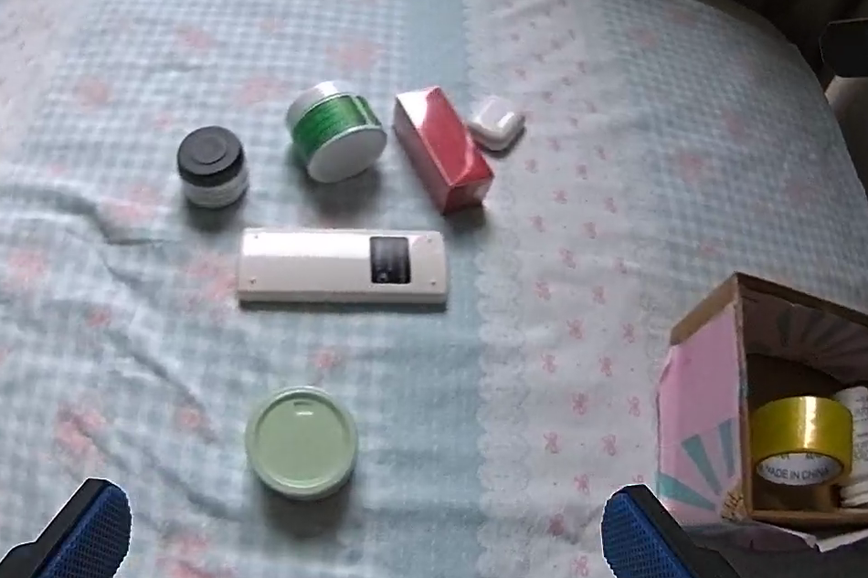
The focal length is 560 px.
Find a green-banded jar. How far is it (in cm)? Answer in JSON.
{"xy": [338, 130], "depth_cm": 40.5}
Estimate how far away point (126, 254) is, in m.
0.416
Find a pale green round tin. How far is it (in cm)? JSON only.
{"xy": [301, 442], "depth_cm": 33.8}
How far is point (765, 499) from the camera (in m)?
0.367
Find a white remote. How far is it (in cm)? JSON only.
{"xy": [341, 266], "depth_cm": 41.0}
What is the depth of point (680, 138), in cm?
50.9
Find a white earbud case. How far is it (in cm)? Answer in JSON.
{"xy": [496, 122], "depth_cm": 47.4}
